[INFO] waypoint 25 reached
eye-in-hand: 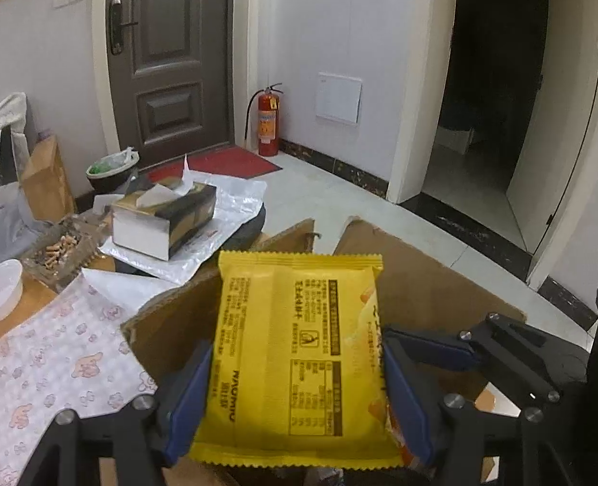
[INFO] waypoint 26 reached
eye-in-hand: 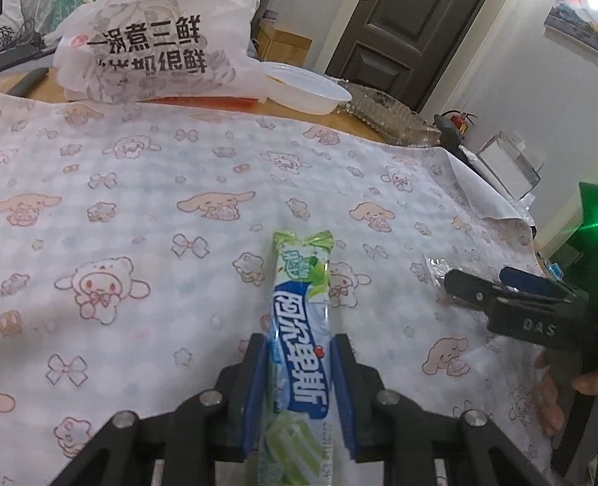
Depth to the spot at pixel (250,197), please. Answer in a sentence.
The depth is 200 millimetres.
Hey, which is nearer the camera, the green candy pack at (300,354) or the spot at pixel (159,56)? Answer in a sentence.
The nearer one is the green candy pack at (300,354).
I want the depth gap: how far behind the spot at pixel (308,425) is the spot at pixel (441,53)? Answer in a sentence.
It's 1565 millimetres farther away.
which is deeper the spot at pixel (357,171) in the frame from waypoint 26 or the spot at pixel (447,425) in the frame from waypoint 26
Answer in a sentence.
The spot at pixel (357,171) in the frame from waypoint 26 is the more distant one.
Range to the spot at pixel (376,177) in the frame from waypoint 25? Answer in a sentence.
That's 1590 millimetres.
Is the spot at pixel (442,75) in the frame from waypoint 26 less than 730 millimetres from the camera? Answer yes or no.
no
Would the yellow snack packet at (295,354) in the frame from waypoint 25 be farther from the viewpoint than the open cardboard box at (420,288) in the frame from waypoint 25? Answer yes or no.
no
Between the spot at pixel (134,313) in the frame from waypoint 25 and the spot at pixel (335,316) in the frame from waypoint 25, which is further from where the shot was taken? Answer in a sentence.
It's the spot at pixel (134,313) in the frame from waypoint 25.
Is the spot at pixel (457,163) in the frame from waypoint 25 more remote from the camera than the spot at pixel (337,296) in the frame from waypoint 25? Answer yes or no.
yes
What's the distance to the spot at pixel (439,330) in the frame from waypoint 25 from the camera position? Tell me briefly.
176 millimetres.
